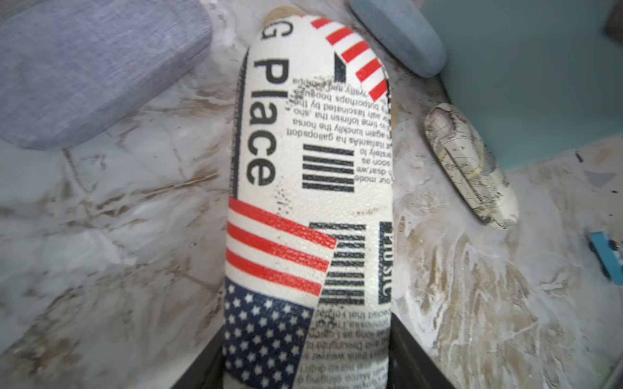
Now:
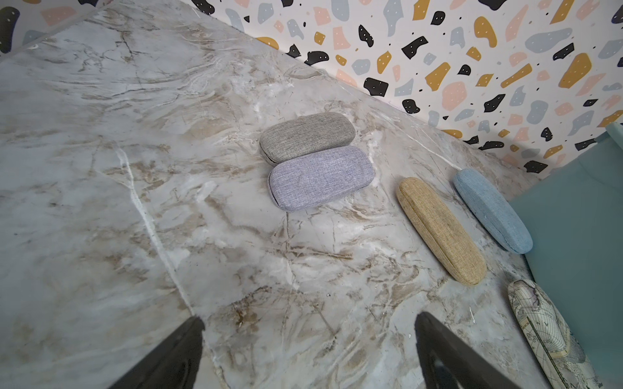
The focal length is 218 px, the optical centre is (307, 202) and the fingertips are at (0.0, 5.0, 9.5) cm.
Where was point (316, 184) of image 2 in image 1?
[81, 73]
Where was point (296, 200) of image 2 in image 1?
[42, 122]
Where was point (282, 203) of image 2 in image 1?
[17, 139]
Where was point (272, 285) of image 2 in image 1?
[82, 281]
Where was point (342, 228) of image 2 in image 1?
[189, 136]
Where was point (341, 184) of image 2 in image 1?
[143, 57]
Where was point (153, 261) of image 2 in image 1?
out of view
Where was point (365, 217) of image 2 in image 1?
[224, 102]
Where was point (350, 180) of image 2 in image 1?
[160, 42]
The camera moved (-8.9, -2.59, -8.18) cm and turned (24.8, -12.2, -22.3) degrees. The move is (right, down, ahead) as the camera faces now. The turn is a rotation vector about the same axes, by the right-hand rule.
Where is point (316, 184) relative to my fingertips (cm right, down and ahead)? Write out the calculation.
In image 1: (81, 73)
Lens distortion: small
Without the rotation = (81, 73) rotated by (-24.8, 12.2, 22.3) degrees = (217, 143)
Shift in x = 217 - 316 = -99 px
Pixels from centre = 217 - 307 = -90 px
Depth = (focal length * move right - pixels from centre * move ahead) / shift = (218 * (-8.9) - (-90) * (-8.18)) / (-99) = (-1940.2 - 736.2) / (-99) = -2676.4 / (-99) = 27.0 cm
Right of the camera ≈ 1.1 cm
Down from the camera ≈ -2.0 cm
From the fingertips = (right, down, depth) - fingertips = (1.1, -2.0, 27.0) - (0.0, 5.0, 9.5) = (1.1, -7.0, 17.5) cm
Would the fingertips close on that exact spot? no
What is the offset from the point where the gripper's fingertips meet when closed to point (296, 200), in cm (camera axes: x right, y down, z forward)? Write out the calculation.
In image 1: (42, 122)
Lens distortion: small
Without the rotation = (42, 122) rotated by (-24.8, 12.2, 22.3) degrees = (174, 162)
Shift in x = 174 - 296 = -122 px
Pixels from centre = 174 - 307 = -133 px
Depth = (focal length * move right - pixels from centre * move ahead) / shift = (218 * (-8.9) - (-133) * (-8.18)) / (-122) = (-1940.2 - 1087.94) / (-122) = -3028.14 / (-122) = 24.8 cm
Right of the camera ≈ -1.4 cm
Down from the camera ≈ -0.2 cm
From the fingertips = (right, down, depth) - fingertips = (-1.4, -0.2, 24.8) - (0.0, 5.0, 9.5) = (-1.4, -5.2, 15.3) cm
Would the fingertips close on that exact spot? no
